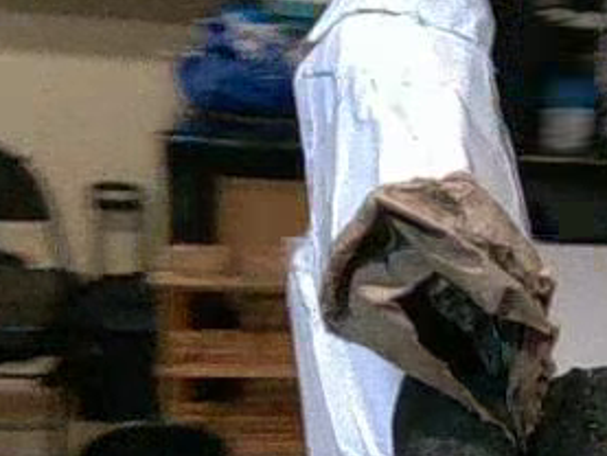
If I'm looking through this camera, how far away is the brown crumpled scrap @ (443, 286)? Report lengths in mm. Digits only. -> 82
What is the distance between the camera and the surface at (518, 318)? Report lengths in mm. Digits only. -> 79
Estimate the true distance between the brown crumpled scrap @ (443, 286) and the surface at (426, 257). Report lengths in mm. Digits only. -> 3
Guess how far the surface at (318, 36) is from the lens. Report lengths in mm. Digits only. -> 171
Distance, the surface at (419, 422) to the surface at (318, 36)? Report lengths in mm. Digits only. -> 106
